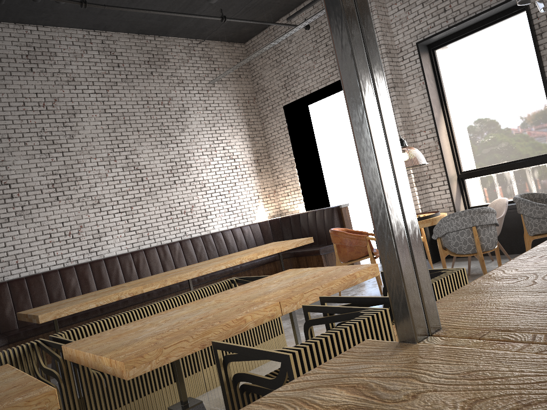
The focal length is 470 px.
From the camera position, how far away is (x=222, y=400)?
11.6ft

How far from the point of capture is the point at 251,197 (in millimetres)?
9779

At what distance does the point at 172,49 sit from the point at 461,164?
224 inches

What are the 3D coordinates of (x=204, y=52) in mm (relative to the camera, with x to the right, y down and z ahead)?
(-1402, -2905, 9597)

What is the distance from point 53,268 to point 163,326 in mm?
5012

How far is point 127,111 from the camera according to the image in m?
8.33

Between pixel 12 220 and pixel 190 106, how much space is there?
3790mm

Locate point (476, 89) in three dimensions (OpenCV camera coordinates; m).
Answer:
(3.00, -1.57, 7.01)

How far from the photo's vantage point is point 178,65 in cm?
915

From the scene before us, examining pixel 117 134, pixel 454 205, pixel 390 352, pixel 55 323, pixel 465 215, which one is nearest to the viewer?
pixel 390 352

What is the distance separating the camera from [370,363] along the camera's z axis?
29.8 inches

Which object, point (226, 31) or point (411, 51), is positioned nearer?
point (411, 51)

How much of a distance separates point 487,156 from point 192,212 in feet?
16.7

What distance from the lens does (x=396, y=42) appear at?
24.8ft

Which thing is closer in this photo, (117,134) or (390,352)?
(390,352)

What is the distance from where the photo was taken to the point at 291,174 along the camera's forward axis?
978 cm

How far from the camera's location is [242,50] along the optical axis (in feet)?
33.7

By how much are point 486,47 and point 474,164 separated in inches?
66.9

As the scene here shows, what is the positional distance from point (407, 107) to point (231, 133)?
3.72 metres

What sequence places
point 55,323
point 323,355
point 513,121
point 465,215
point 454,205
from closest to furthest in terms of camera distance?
point 323,355 → point 465,215 → point 55,323 → point 513,121 → point 454,205

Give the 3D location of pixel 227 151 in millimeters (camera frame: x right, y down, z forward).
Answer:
(-924, -890, 9579)

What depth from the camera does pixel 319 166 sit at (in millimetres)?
10091

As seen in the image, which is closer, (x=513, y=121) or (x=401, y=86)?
(x=513, y=121)
